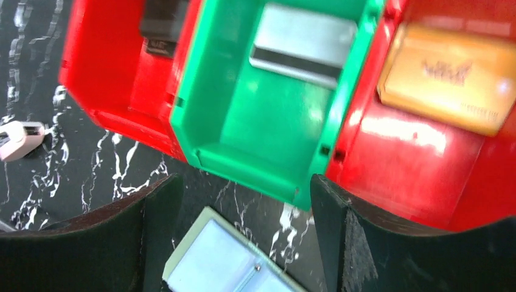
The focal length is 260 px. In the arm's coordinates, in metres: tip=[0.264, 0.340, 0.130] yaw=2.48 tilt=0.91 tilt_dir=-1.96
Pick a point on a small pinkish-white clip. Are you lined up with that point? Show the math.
Small pinkish-white clip: at (22, 134)
Going straight down, the gripper lands at: (284, 166)
Gap right in the image ≈ -0.328 m
Gap up in the image ≈ 0.035 m
Image right, in the arm's axes = (cos(yaw), sin(yaw)) = (cos(2.48), sin(2.48)) = (-0.789, 0.614)
Image up, in the arm's axes = (-sin(yaw), cos(yaw)) = (-0.614, -0.789)
Move = gap right · image right + gap up · image up = -0.328 · (-0.789, 0.614) + 0.035 · (-0.614, -0.789) = (0.237, -0.229) m
Target = tip + move = (0.264, 0.340) + (0.237, -0.229) = (0.501, 0.111) m
Distance to move = √(0.237² + (-0.229)²) = 0.330 m
Lined up (within 0.02 m)? 0.330 ≥ 0.02, so no
